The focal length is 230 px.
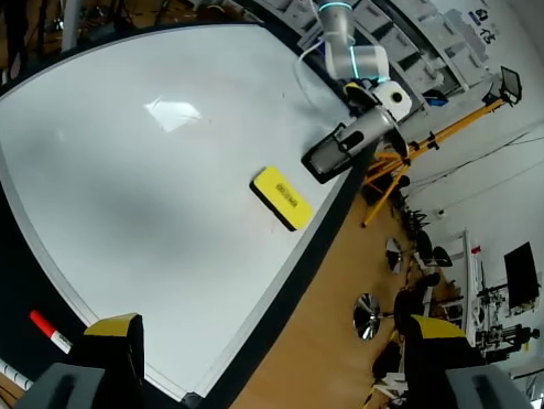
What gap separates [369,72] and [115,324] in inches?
24.93

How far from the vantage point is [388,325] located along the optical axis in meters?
1.632

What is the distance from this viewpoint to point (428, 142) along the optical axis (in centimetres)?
168.6

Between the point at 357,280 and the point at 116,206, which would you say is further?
the point at 357,280

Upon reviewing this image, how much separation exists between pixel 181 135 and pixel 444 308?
3621 millimetres

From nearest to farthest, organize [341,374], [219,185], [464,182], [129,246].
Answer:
[129,246] → [219,185] → [341,374] → [464,182]

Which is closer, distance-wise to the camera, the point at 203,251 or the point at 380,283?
the point at 203,251

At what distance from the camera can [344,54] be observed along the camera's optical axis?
18.50 inches

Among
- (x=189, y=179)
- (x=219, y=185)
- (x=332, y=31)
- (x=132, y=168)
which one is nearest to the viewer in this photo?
(x=132, y=168)

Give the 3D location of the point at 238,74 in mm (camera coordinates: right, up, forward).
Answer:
(-79, 307, 483)

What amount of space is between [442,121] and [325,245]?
2285 mm

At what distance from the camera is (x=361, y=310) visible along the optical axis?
1486 millimetres

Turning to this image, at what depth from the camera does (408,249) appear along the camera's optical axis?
7.527 ft

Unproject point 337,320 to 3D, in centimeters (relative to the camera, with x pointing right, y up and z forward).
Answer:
(43.6, -76.2, 136.1)

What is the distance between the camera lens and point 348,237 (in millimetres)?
1725

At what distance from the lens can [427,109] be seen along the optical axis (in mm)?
1539

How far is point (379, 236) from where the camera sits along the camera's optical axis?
2.014 meters

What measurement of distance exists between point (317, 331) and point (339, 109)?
121.4 centimetres

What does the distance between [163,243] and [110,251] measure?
7.0cm

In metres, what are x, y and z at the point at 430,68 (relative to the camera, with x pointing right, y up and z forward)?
(1.245, 1.109, 1.297)

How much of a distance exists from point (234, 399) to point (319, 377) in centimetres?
123.9

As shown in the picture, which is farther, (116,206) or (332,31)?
(332,31)

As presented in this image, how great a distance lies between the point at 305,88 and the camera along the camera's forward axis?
2.066 feet
